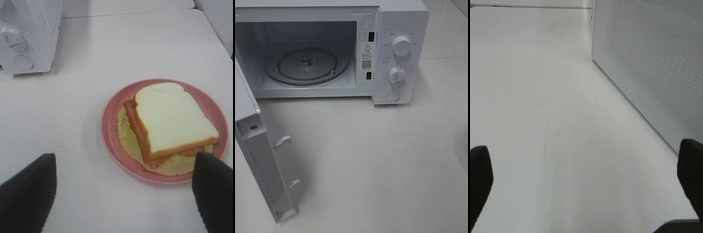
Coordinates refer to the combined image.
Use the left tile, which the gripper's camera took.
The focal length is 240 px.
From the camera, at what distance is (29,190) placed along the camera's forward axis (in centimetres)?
9.0

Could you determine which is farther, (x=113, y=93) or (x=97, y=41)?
(x=97, y=41)

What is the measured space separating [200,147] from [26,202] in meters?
0.319

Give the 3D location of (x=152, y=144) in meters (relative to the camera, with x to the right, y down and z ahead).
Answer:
(0.052, 0.040, 0.350)

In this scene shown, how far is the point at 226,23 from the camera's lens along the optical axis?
1.805 ft

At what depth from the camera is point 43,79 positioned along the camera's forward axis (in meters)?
0.527

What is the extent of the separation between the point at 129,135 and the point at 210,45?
333mm

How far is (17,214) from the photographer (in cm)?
8.1

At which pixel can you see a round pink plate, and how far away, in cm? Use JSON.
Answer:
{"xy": [114, 114], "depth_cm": 43.5}

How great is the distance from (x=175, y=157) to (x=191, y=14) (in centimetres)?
47.8

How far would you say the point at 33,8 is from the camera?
1.412 ft

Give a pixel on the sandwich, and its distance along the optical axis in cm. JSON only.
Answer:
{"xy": [170, 121], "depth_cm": 37.4}

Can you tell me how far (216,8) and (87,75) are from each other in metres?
0.362

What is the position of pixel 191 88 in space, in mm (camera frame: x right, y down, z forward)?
(139, -52, 441)

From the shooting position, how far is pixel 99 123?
443 millimetres

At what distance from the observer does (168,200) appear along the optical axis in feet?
1.144

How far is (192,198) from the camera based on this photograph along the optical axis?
348mm

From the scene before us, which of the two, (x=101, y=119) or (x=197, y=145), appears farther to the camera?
(x=101, y=119)

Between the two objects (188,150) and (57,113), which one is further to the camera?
(57,113)
